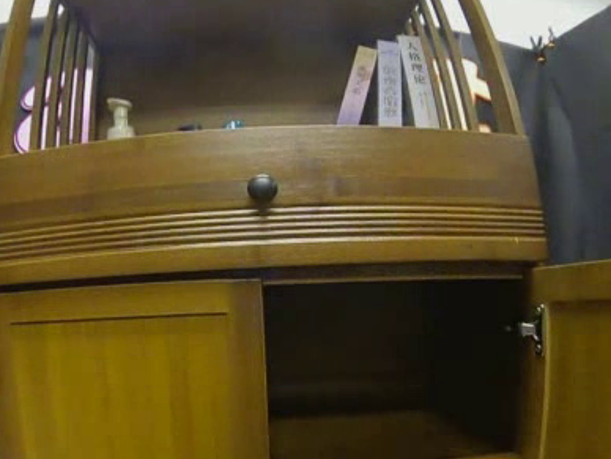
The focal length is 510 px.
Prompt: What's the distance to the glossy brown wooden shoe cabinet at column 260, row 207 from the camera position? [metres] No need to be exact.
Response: Around 0.43 metres

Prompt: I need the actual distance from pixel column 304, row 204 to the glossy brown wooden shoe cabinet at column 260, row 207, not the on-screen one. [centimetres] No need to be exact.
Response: Around 4 centimetres

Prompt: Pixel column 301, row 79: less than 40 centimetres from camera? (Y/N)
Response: N

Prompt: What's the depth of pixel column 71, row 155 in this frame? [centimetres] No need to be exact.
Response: Around 42 centimetres

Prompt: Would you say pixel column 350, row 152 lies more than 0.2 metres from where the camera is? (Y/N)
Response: Y

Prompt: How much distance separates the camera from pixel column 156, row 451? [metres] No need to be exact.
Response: Around 0.37 metres

